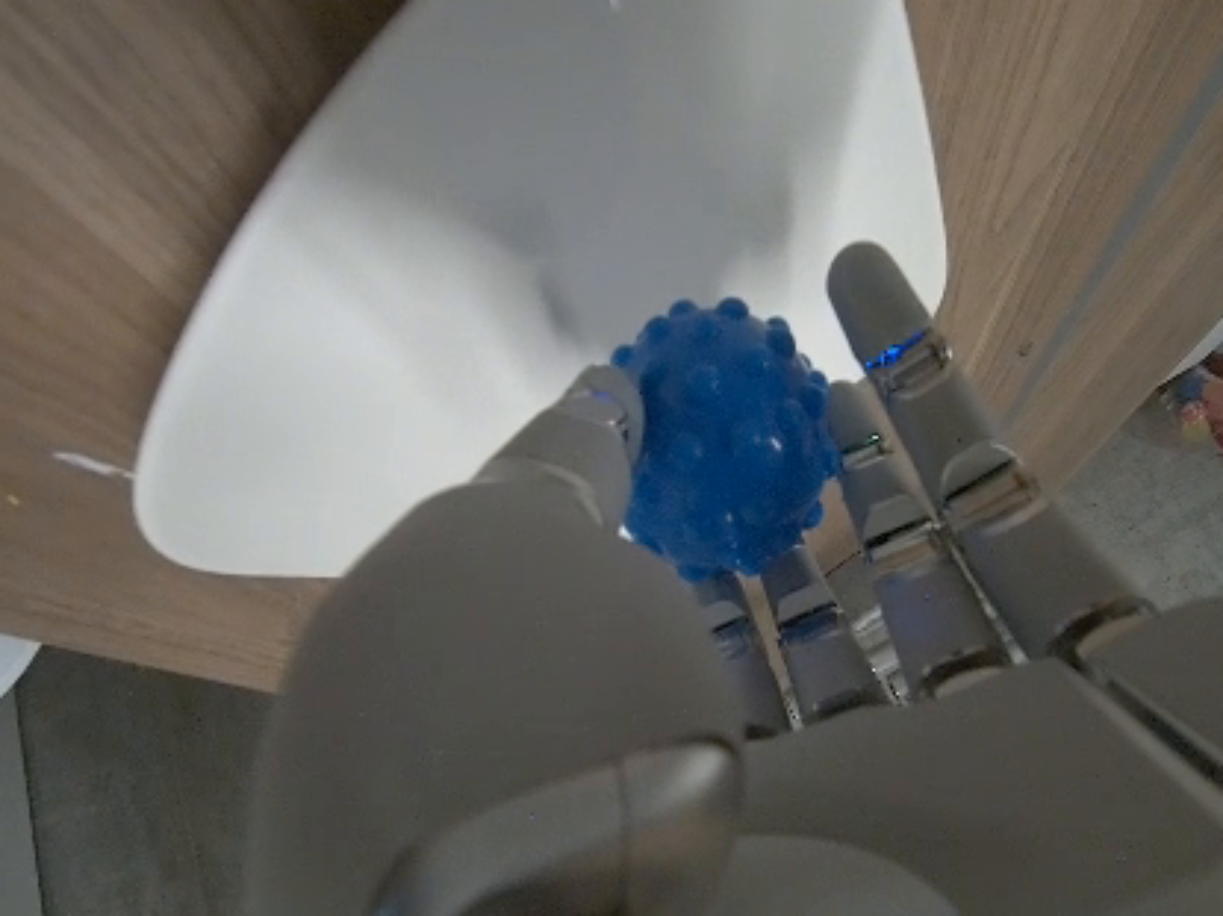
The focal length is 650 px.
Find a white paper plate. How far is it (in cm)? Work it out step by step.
Position in the image: (528, 245)
Endpoints: (172, 359), (917, 73)
Apparent size = √((917 - 172)² + (359 - 73)²) = 798 px
Actual size ≈ 17.7 cm
Depth = focal length × actual size / apparent size = 650 × 17.7 / 798 = 14.4 cm
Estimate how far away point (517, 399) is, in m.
0.19
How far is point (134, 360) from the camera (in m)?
0.14
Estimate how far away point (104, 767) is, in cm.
106.9
